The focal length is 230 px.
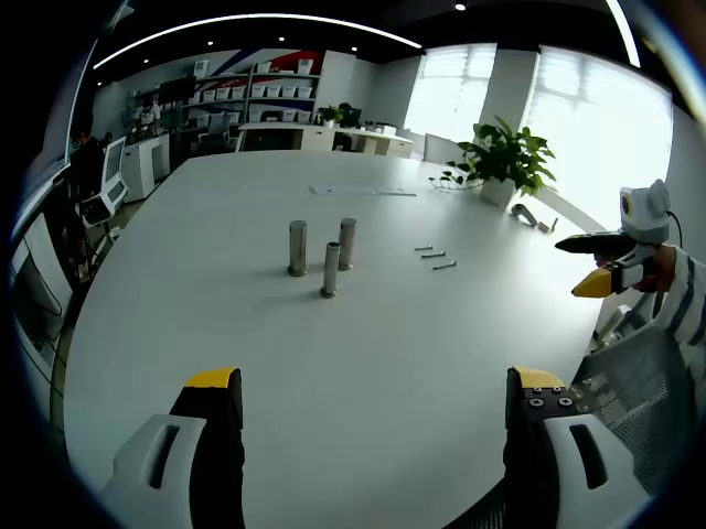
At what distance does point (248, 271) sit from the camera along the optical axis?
26.3cm

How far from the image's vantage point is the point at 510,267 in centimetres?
40.9

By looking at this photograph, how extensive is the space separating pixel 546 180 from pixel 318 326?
2.66 m

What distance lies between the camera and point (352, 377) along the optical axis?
18.7cm

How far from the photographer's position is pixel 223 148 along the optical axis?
3415mm

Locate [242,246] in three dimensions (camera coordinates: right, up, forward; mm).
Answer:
(-185, 34, 300)

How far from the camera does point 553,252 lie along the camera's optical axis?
56.5 cm

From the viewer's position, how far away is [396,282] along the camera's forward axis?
30.2 cm

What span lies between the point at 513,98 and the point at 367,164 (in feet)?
8.10

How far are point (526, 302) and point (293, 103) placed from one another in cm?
535.8

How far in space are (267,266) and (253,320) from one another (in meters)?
0.09

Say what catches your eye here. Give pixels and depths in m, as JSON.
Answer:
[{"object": "metal pins", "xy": [331, 269], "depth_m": 0.241}]

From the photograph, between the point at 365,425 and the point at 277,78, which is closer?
the point at 365,425

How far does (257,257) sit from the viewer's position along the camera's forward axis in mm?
288

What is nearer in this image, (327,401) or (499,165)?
(327,401)

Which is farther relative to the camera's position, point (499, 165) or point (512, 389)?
point (499, 165)

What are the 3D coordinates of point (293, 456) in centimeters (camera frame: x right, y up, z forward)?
(-5.4, -13.4, 12.0)

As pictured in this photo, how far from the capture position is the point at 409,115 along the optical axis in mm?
3585
